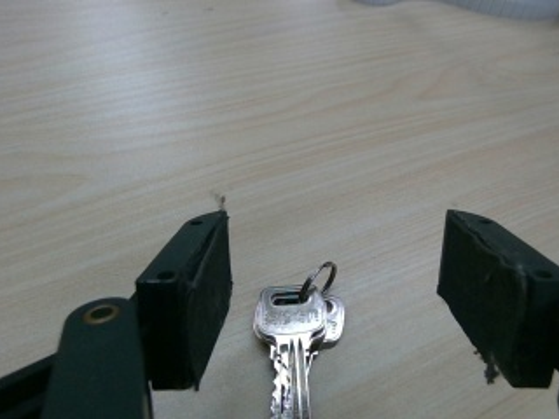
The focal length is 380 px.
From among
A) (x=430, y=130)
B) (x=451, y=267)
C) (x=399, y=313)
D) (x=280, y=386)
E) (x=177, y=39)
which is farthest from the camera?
(x=177, y=39)

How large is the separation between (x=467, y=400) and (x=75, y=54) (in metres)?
0.280

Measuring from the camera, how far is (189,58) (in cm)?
25.2

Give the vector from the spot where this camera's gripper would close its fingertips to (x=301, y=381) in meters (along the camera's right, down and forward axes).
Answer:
(-0.011, 0.051, 0.016)

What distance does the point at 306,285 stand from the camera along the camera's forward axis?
0.147 meters

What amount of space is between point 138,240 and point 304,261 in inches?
2.79

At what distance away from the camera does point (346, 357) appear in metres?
0.139

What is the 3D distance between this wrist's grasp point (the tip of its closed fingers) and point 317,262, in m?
0.053

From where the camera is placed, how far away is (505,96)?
0.253 metres

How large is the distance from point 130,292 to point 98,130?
99 millimetres

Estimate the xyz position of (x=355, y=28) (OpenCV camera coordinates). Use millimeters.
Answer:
(60, -143, 295)

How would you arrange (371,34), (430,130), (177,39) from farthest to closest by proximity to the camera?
(371,34) > (177,39) > (430,130)

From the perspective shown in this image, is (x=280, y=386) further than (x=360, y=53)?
No

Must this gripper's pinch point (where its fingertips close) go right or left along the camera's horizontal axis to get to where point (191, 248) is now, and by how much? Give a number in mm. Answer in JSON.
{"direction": "left", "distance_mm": 36}

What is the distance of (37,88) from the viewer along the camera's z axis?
8.76 inches

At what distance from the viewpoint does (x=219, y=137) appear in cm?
20.7

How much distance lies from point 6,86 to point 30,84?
0.012 meters

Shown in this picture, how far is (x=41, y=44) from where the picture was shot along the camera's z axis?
24.9 cm

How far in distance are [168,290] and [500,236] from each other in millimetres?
70

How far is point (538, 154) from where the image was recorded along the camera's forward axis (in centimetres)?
21.8

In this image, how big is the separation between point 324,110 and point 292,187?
0.066m

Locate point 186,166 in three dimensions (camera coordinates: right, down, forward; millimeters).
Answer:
(-46, -21, 193)

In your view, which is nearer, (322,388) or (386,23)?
(322,388)

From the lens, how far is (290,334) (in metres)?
0.136

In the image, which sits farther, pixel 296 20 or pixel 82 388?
pixel 296 20

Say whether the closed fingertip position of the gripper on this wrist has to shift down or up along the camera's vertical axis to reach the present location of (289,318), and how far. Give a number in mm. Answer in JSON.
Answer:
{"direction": "down", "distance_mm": 33}

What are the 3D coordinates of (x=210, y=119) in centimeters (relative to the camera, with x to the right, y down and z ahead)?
(-3.8, -5.0, 21.6)
